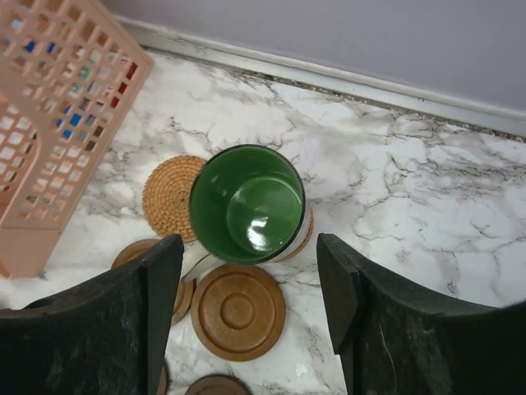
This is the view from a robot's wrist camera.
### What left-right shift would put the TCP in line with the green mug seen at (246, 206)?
0.4 in to the left

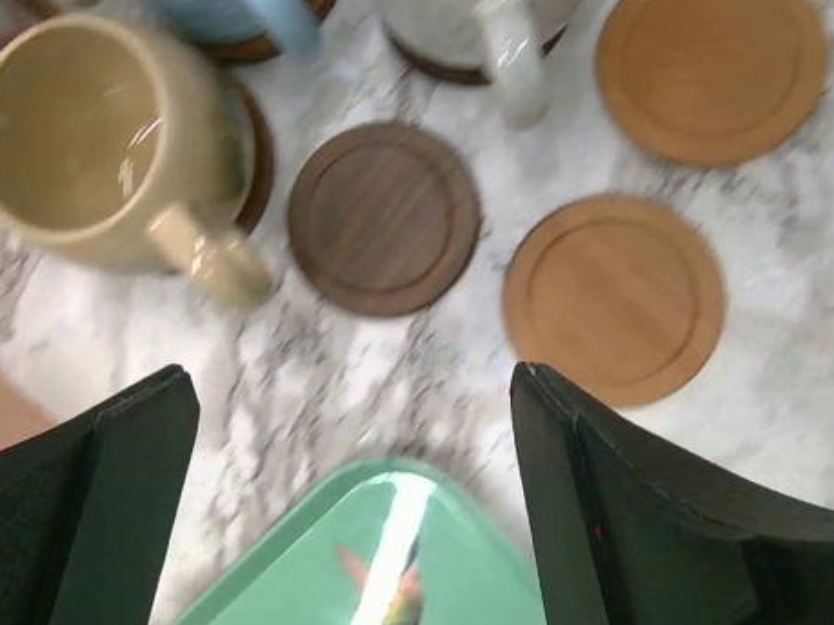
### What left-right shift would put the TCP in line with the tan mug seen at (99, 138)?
4.8 in to the left

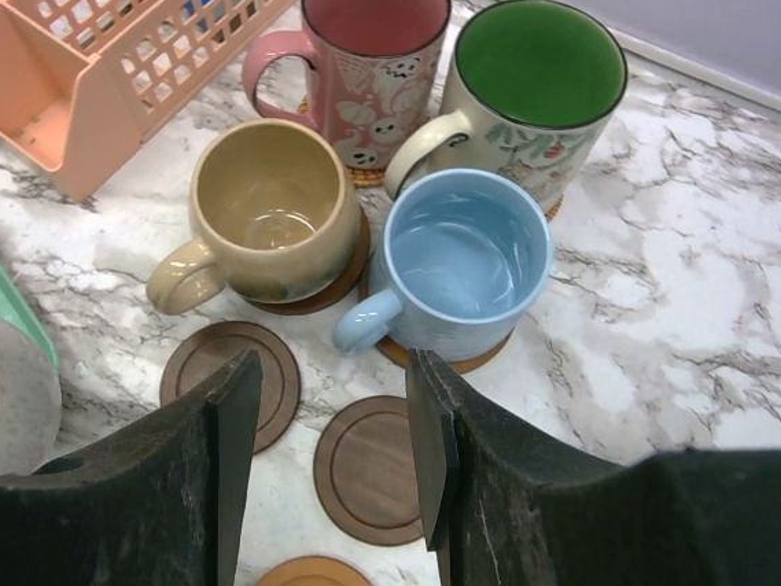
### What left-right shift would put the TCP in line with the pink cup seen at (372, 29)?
0.8 in to the right

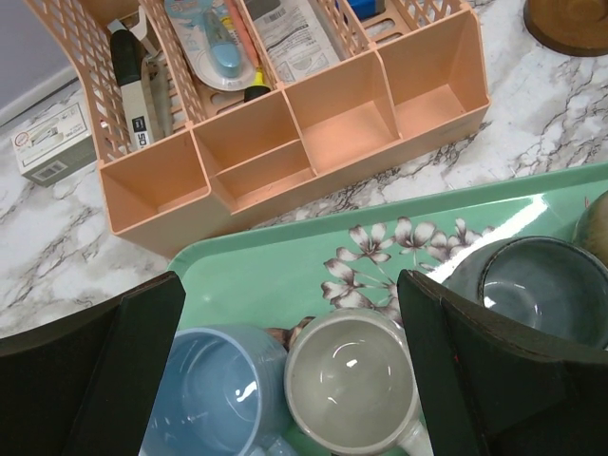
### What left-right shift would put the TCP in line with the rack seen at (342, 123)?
1.6 in to the right

